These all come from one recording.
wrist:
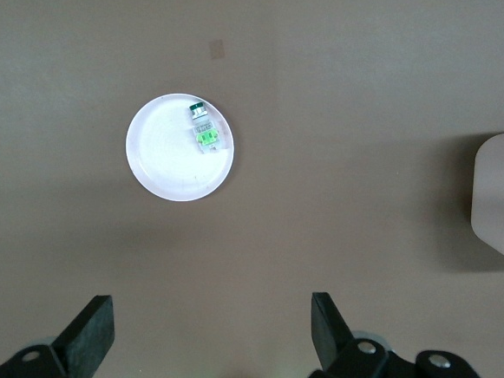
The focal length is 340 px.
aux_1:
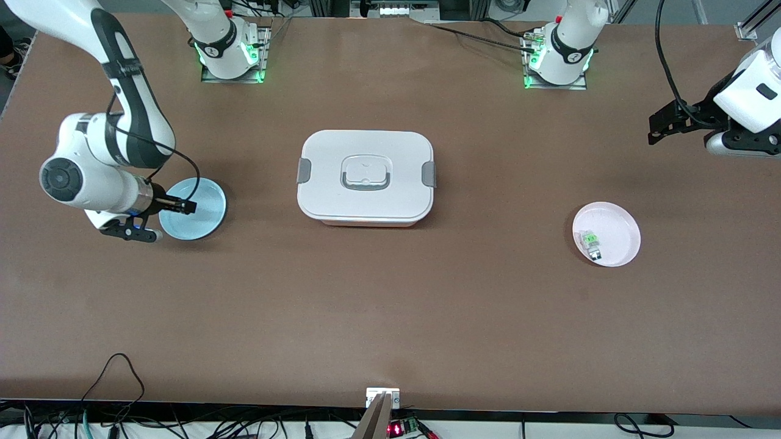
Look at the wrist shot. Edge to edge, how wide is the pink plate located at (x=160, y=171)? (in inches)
7.3 in.
